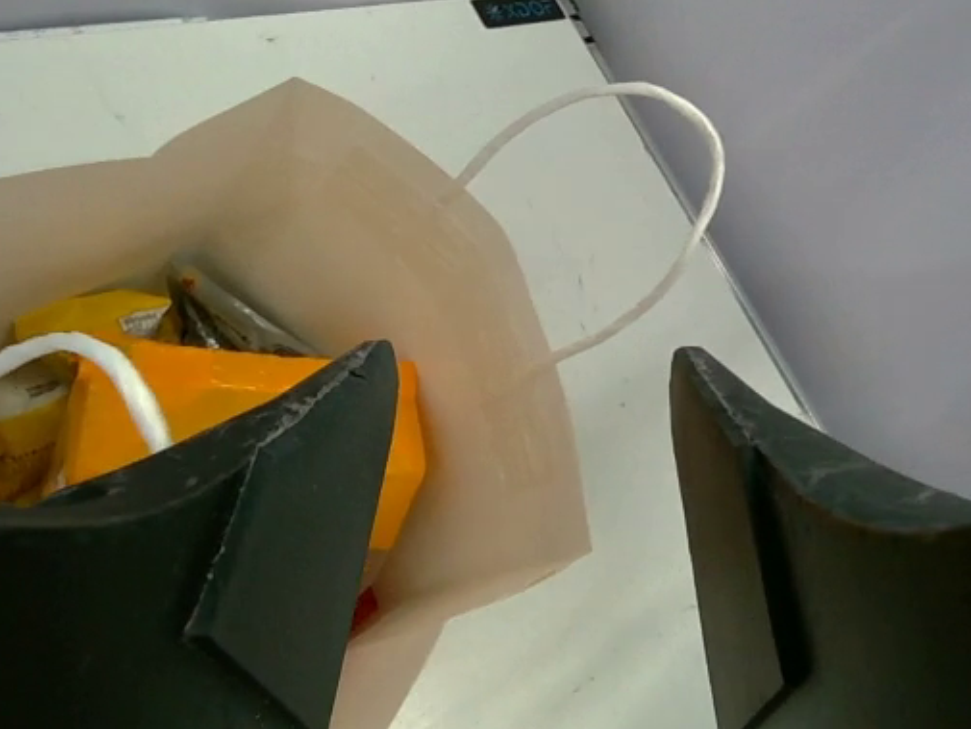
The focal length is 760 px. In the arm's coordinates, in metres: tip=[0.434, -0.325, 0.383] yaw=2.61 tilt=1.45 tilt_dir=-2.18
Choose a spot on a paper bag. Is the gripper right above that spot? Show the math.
Paper bag: at (304, 202)
Where the gripper would land: (199, 593)
Offset right in the image: about -0.024 m, ignoring height (the point only appears right of the landing spot because of the viewpoint)
Offset up in the image: about 0.125 m
Image right, in the arm's axes = (cos(yaw), sin(yaw)) = (cos(2.61), sin(2.61)) = (-0.862, 0.507)
Image up, in the arm's axes = (-sin(yaw), cos(yaw)) = (-0.507, -0.862)
Move = offset right * image right + offset up * image up = -0.024 * (-0.862, 0.507) + 0.125 * (-0.507, -0.862) = (-0.043, -0.120) m
New position = tip + move = (0.434, -0.325) + (-0.043, -0.120) = (0.391, -0.445) m
Distance to move = sqrt((-0.043)^2 + (-0.120)^2) = 0.127 m
Lined up (within 0.02 m)? 0.127 >= 0.02, so no
